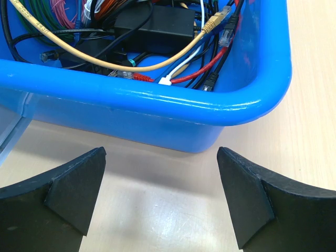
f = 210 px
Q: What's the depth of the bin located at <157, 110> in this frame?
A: Around 11.3 cm.
